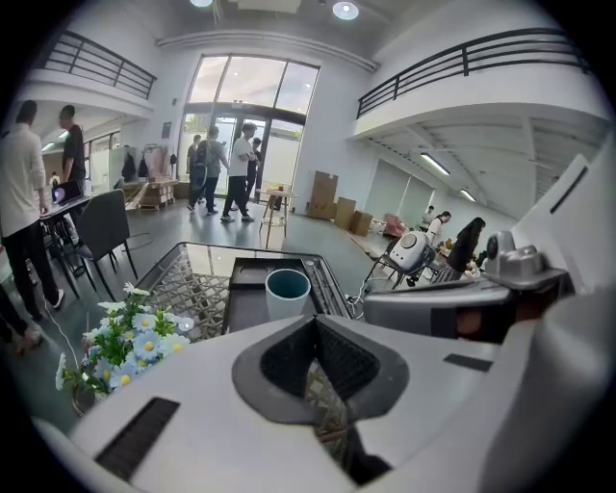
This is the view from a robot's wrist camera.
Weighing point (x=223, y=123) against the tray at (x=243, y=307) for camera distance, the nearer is the tray at (x=243, y=307).
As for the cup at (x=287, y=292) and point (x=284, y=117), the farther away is point (x=284, y=117).
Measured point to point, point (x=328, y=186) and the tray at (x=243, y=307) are 3.95 metres apart.
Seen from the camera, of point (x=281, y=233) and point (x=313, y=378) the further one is point (x=281, y=233).
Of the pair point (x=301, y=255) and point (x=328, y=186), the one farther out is point (x=328, y=186).
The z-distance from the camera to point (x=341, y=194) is 4.03 metres.
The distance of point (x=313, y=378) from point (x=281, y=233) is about 2.38 metres.
